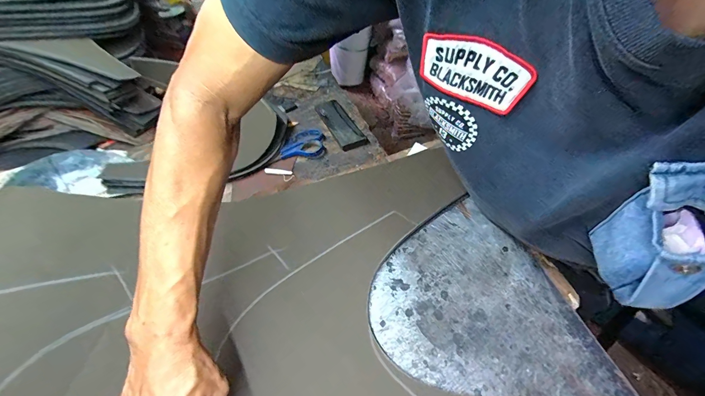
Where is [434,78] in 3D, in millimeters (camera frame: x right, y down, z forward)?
(64, -94, 239)

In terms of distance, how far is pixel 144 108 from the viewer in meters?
0.611

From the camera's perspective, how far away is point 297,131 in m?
0.621

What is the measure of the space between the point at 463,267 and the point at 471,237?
0.048 metres

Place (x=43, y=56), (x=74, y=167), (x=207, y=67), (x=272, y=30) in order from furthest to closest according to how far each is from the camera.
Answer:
(x=74, y=167) → (x=43, y=56) → (x=207, y=67) → (x=272, y=30)

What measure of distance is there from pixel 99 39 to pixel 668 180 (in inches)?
31.64

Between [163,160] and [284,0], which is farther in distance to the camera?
[163,160]

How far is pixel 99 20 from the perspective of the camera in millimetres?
546

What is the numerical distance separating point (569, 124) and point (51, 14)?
747mm

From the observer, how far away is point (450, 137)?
0.277 m

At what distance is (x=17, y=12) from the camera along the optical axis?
0.476m

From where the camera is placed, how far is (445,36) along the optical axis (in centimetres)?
21.1

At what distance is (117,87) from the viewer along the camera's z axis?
54.8cm

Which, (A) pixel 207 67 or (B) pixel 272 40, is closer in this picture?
(B) pixel 272 40

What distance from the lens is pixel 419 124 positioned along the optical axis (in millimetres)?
1673

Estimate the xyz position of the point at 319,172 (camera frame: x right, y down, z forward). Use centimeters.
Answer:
(-6.0, -4.6, 55.8)

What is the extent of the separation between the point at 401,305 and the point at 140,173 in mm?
515

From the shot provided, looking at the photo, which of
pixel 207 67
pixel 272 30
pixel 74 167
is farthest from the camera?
pixel 74 167

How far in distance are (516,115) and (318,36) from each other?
0.169 meters

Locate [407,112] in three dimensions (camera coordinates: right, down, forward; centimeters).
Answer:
(30.0, -46.4, 164.6)

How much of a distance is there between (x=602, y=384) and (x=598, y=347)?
1.47 inches

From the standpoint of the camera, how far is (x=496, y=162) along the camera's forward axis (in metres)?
0.264

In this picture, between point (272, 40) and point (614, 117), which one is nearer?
point (614, 117)
